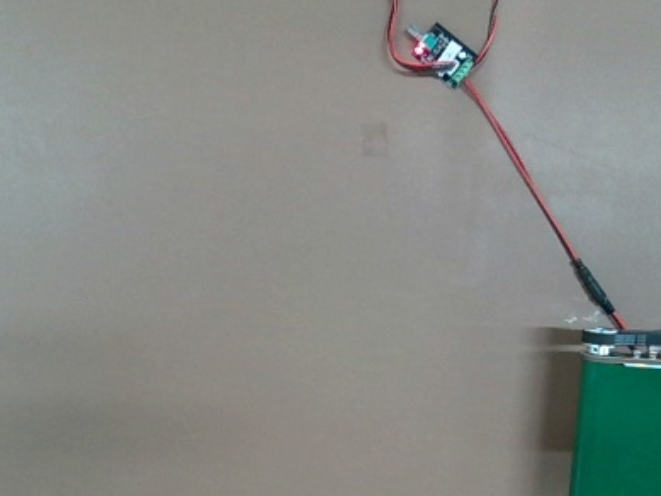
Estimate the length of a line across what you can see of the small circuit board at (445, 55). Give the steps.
Actual span ≈ 6.6 cm
Endpoints: (411, 27), (468, 75)
Apparent span = √((468 - 411)² + (75 - 27)²) = 75 px
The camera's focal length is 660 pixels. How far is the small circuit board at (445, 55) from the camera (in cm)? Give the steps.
Distance from the camera = focal length × actual span / apparent span = 660 × 6.6 / 75 = 58.1 cm
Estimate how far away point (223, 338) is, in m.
0.600
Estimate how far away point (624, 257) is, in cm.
60.3
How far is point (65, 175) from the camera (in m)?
0.580
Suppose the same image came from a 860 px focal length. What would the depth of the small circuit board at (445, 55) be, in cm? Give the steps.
Distance from the camera = focal length × actual span / apparent span = 860 × 6.6 / 75 = 75.7 cm
